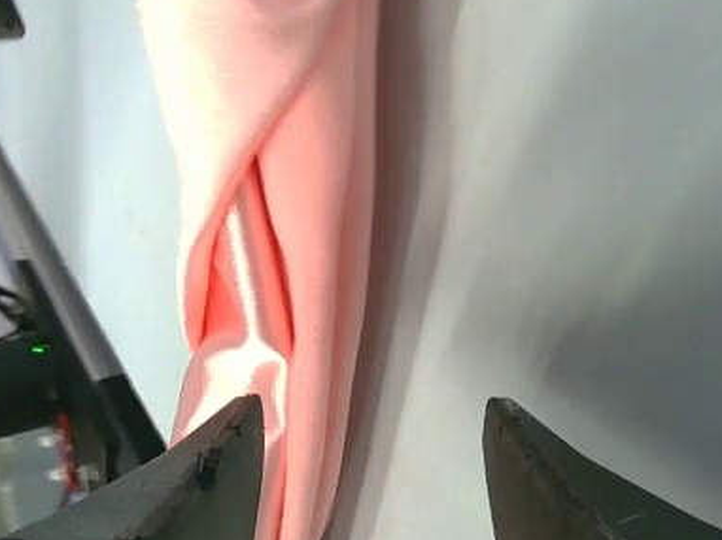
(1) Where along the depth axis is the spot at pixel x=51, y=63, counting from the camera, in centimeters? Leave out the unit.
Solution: 41.8
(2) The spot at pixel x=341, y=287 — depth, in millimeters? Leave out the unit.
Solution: 172
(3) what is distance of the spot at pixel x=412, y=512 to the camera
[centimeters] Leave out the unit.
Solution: 19.4
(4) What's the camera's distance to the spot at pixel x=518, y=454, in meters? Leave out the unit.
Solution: 0.109
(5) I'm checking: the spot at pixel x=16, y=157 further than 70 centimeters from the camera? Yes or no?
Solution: no
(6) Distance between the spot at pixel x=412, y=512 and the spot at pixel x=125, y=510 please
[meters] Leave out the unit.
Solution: 0.121
